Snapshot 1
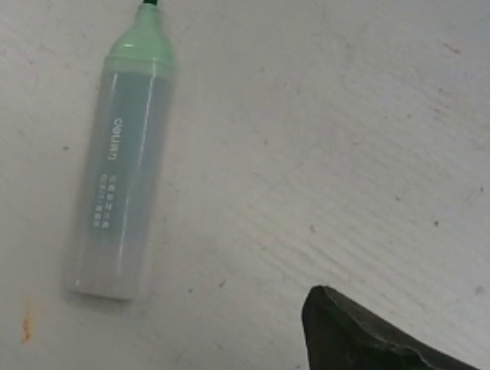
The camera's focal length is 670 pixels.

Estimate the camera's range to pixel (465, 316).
About 212 millimetres.
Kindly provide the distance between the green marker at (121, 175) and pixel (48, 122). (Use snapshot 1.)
About 39 millimetres.
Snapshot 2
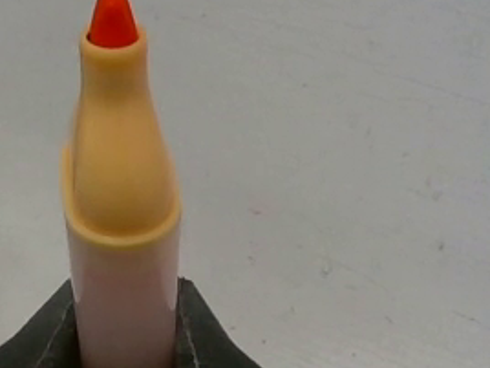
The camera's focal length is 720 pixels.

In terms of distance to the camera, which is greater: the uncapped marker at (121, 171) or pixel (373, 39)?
Pixel (373, 39).
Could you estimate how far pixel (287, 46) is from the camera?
About 355 millimetres.
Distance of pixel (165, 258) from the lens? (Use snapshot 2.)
About 96 millimetres.
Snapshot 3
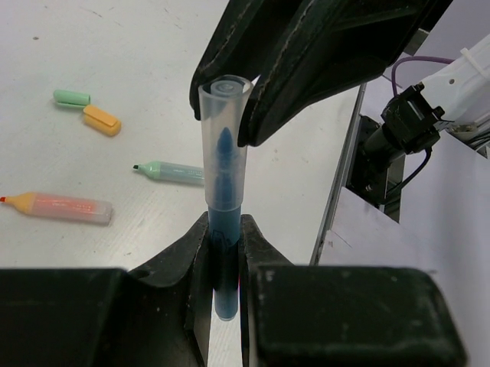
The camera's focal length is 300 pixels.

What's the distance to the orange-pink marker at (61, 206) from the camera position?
About 307 millimetres.
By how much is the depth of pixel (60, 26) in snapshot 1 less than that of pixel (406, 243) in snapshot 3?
247 millimetres.
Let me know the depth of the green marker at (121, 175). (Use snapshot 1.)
About 210 millimetres.
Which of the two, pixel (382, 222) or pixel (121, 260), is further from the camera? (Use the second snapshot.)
Pixel (382, 222).
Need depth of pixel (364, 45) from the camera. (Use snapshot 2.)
About 350 millimetres.
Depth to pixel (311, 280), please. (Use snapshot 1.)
About 214 millimetres.
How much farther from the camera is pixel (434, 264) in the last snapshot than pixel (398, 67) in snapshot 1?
254 millimetres.
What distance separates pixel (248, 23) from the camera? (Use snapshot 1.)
About 234 millimetres.
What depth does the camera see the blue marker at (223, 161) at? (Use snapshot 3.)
About 81 millimetres.
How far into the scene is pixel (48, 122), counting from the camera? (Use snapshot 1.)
About 227 millimetres.
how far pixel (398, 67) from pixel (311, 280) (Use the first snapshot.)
About 75 millimetres.
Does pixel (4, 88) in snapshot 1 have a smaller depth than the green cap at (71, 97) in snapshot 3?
Yes.
